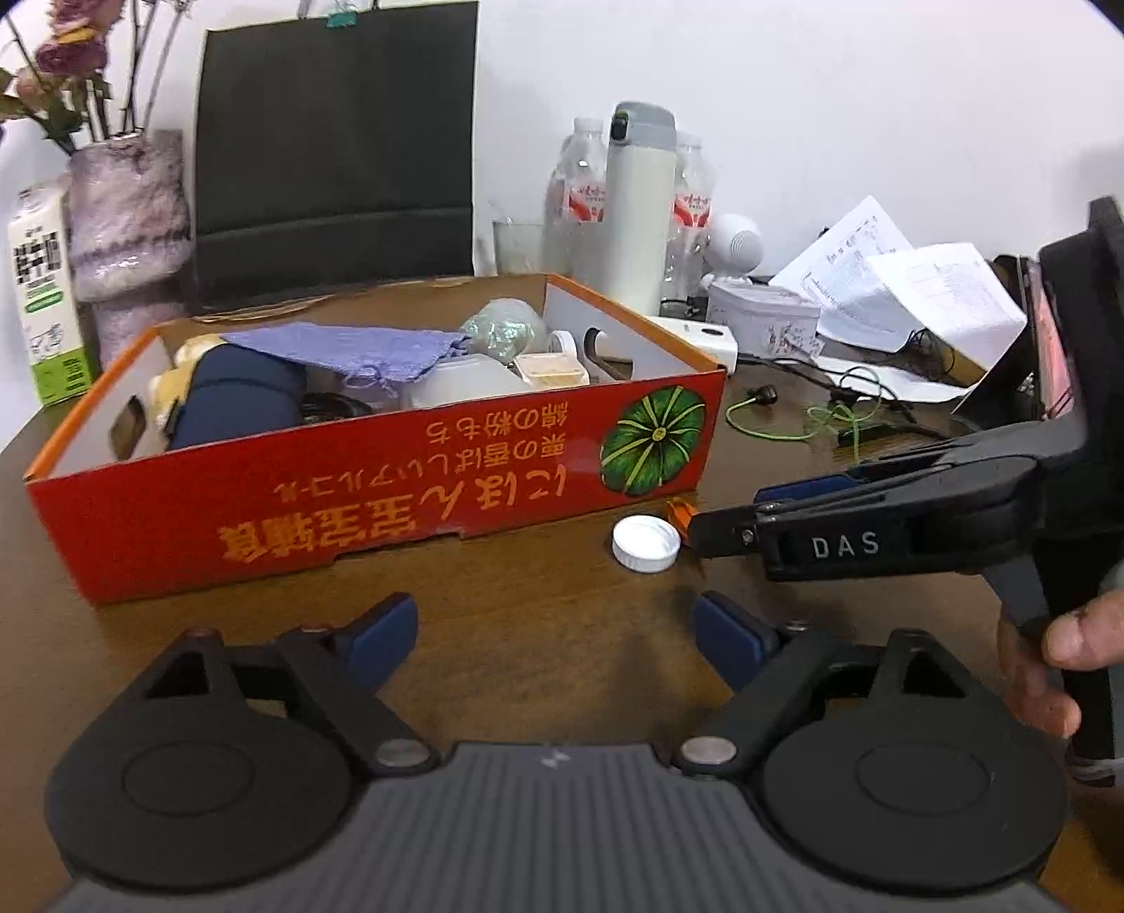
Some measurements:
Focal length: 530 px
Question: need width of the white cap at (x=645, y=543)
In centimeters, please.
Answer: 3.0 centimeters

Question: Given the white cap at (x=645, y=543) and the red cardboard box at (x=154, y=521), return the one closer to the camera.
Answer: the red cardboard box

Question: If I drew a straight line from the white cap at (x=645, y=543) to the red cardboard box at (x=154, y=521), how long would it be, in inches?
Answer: 8.2 inches

